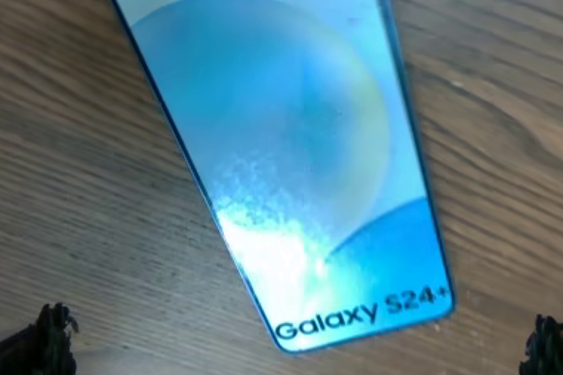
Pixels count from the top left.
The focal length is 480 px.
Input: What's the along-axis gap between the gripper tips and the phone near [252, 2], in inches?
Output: Approximately 3.0 inches.
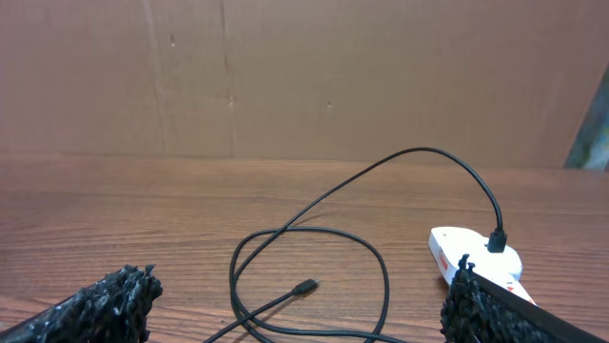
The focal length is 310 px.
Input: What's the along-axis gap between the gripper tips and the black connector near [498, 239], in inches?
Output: Approximately 6.5 inches.
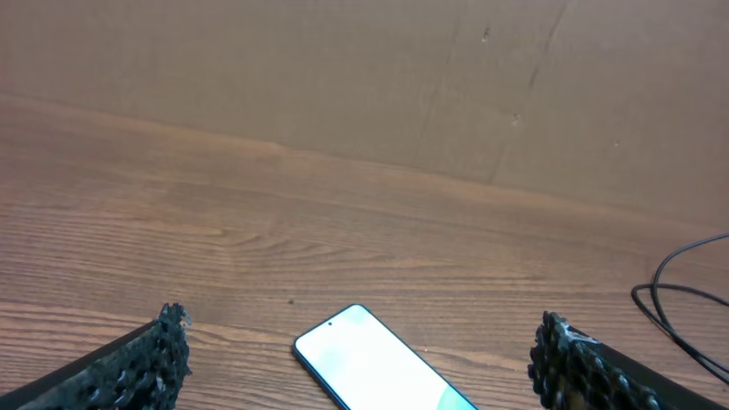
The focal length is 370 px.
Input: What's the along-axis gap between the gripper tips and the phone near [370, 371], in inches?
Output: Approximately 4.7 inches.
